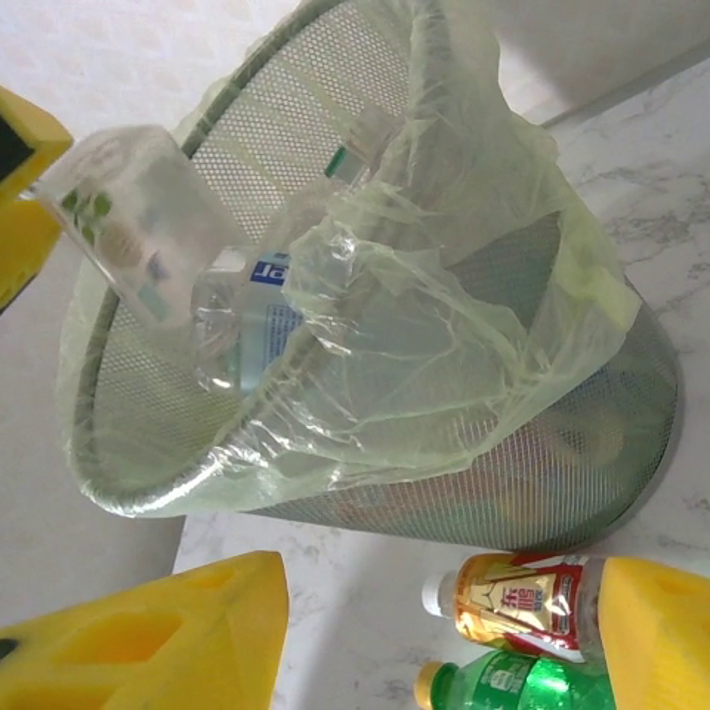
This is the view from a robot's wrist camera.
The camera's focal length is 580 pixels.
Getting the fingertips onto the red bottle at (x=522, y=599) requires moving 4.6 centimeters to the right, 20.0 centimeters down and 18.3 centimeters forward.
The green bottle at (x=515, y=688) lies roughly 27.9 centimeters from the fingertips.
